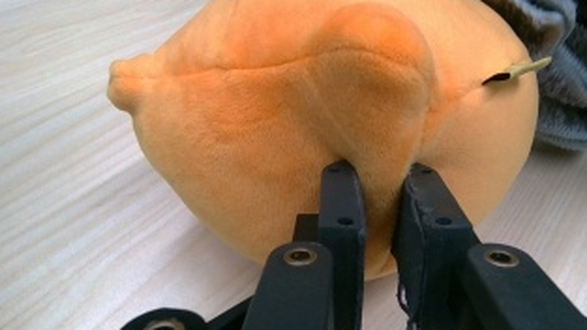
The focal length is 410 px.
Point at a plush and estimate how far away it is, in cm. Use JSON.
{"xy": [329, 66], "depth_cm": 8.9}
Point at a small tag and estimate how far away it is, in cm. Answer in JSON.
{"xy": [516, 70], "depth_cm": 10.6}
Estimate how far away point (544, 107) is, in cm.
19.0
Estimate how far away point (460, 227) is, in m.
0.075
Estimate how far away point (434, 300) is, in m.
0.078
